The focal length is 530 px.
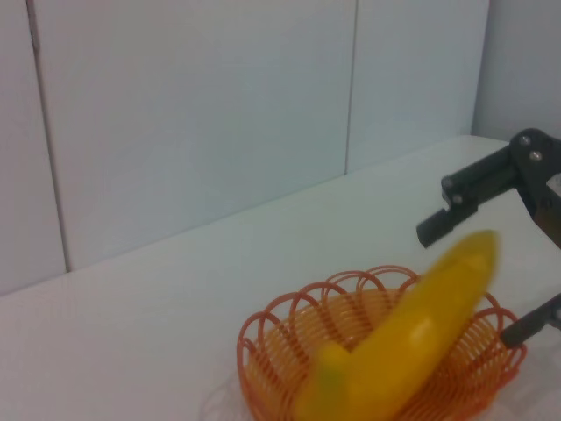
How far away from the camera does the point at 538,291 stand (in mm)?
432

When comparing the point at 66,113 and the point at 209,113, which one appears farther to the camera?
the point at 209,113

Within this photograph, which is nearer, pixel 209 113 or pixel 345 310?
pixel 345 310

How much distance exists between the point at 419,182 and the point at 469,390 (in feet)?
1.33

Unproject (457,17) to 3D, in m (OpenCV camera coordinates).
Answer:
(0.263, -0.283, 0.778)

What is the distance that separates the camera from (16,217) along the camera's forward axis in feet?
1.32

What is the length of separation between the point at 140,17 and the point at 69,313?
23.4 centimetres

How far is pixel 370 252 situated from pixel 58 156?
0.28 metres

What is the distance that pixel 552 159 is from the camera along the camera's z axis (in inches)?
9.51

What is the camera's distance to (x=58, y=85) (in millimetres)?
393

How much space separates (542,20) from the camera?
32.08 inches

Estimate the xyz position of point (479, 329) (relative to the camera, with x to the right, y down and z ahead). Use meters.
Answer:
(0.129, 0.073, 0.339)

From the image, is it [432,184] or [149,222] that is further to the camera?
[432,184]

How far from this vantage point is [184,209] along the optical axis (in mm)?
516

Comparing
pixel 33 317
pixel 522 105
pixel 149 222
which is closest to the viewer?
pixel 33 317

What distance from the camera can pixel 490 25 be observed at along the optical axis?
0.87 m

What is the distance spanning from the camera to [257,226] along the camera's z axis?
1.783 ft

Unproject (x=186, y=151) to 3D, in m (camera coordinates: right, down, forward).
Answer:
(-0.082, -0.057, 0.495)

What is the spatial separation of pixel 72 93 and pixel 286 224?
0.24 meters

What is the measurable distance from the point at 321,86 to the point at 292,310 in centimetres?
35.1

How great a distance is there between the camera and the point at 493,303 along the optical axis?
13.38 inches

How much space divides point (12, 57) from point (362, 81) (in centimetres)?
41.5

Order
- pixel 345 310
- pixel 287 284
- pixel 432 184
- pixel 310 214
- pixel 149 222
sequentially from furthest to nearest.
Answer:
pixel 432 184
pixel 310 214
pixel 149 222
pixel 287 284
pixel 345 310
